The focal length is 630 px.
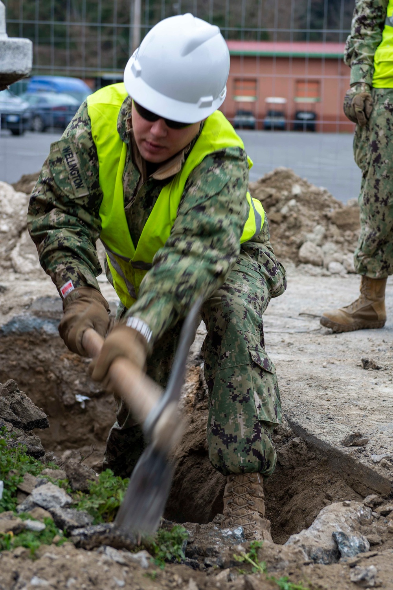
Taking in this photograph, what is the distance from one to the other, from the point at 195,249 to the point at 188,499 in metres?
1.54

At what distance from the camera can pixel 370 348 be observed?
3.83 meters

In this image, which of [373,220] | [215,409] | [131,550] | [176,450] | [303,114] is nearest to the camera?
[131,550]

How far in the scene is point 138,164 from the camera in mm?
2305

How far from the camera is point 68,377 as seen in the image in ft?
13.9

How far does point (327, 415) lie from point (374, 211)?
1533 millimetres

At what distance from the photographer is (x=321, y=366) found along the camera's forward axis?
3.56m

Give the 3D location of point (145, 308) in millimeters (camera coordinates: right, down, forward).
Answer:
(-151, 39, 1873)

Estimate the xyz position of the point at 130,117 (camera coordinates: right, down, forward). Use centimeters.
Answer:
(-24, -65, 229)

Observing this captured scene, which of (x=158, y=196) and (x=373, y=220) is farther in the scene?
(x=373, y=220)

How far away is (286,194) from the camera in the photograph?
21.7 ft

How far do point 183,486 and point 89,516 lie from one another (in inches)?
51.2

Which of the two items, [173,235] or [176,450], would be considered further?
[176,450]

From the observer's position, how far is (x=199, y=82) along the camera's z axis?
2.15 m

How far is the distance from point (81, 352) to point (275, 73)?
653 centimetres

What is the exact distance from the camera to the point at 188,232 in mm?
2018

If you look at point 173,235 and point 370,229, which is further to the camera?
point 370,229

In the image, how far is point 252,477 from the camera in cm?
228

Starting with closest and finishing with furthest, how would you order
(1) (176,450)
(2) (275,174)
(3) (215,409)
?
(3) (215,409)
(1) (176,450)
(2) (275,174)

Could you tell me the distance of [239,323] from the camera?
2307 millimetres

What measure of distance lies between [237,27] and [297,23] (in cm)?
104

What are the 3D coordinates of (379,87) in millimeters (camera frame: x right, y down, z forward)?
(1121, -1270, 3850)

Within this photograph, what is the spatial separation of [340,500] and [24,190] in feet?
17.0
